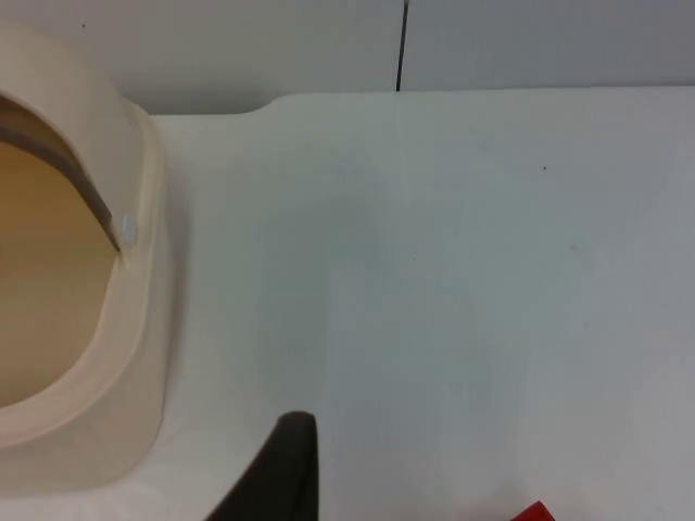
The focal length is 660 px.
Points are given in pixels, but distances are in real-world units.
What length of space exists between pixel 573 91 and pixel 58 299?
0.531 meters

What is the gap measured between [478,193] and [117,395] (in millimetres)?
371

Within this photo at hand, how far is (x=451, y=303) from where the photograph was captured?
53.3 cm

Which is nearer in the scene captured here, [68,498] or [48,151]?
[48,151]

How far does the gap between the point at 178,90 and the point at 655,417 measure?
0.519 meters

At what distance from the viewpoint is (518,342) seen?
51.2cm

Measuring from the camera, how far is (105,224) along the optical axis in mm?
362

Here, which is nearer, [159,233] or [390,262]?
[159,233]

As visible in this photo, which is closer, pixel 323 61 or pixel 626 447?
pixel 626 447

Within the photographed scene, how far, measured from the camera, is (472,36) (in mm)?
626

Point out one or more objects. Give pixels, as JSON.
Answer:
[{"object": "block", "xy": [533, 512]}]

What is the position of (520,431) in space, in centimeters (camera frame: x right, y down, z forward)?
(12.3, 10.8, 47.0)

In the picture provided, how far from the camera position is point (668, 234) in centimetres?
57.6

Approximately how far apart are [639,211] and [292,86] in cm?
35.0

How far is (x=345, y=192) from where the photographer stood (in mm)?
602

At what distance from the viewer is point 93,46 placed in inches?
24.13

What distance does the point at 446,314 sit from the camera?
52.6 centimetres

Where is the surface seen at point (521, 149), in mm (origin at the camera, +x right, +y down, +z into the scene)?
(168, -125, 637)
